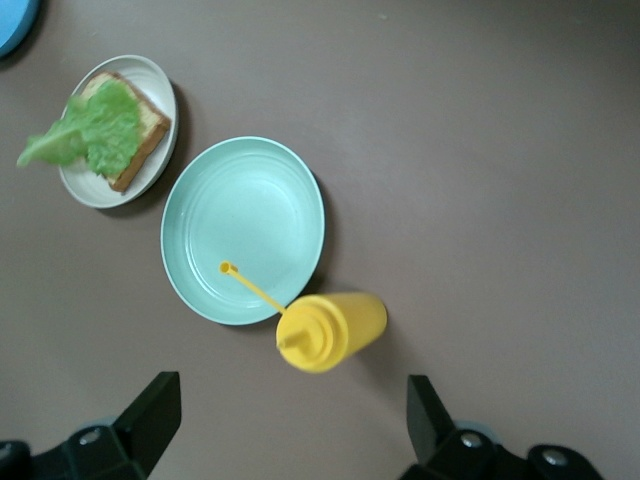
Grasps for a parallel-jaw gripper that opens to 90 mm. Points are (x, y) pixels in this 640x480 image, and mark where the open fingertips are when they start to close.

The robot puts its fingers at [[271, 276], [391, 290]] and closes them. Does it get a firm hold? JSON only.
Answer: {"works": false, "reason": "slips"}

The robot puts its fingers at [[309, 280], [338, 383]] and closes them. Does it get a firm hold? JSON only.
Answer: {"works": true}

